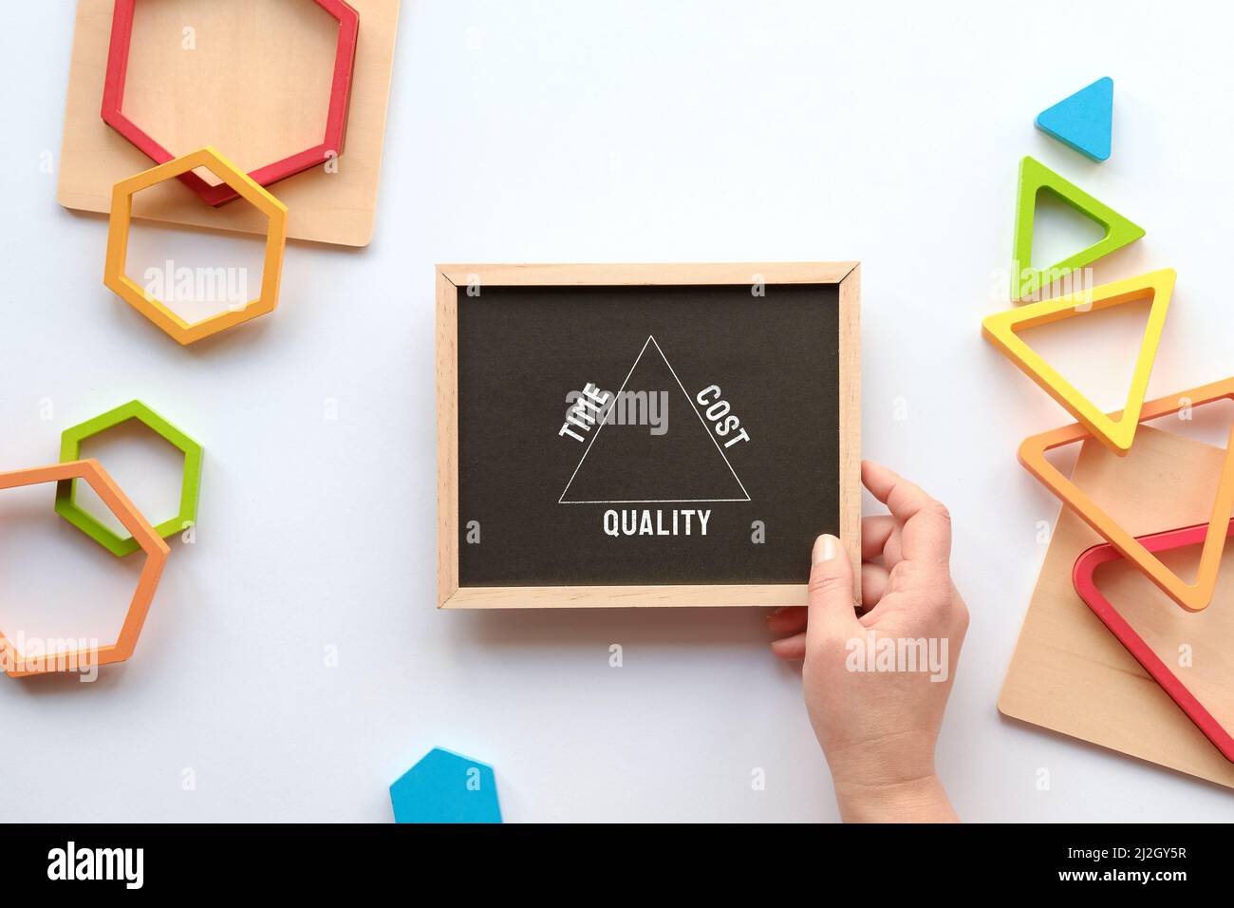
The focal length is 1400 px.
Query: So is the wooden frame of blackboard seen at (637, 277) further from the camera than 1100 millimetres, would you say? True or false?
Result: false
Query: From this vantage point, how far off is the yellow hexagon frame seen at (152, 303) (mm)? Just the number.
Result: 685
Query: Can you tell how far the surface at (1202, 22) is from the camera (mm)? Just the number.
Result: 713
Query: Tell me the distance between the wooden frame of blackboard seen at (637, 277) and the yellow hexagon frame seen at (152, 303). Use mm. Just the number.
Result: 238
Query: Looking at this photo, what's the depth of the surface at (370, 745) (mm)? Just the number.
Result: 700
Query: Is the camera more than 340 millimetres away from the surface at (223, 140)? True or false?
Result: true
